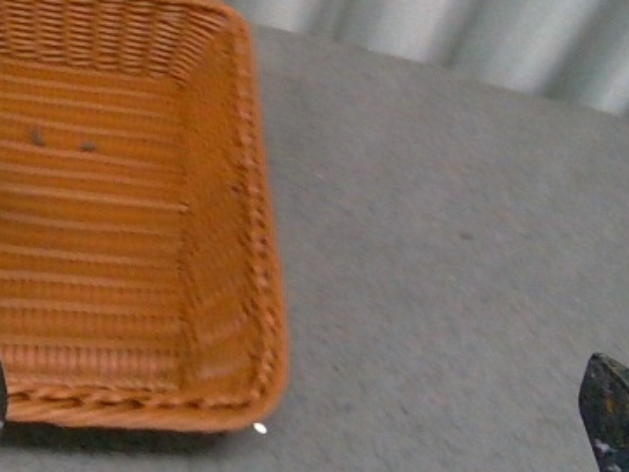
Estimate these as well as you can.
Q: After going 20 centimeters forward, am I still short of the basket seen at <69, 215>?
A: Yes.
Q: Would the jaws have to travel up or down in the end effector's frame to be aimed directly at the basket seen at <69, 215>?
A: Down.
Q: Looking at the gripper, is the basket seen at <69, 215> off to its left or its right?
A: Left.
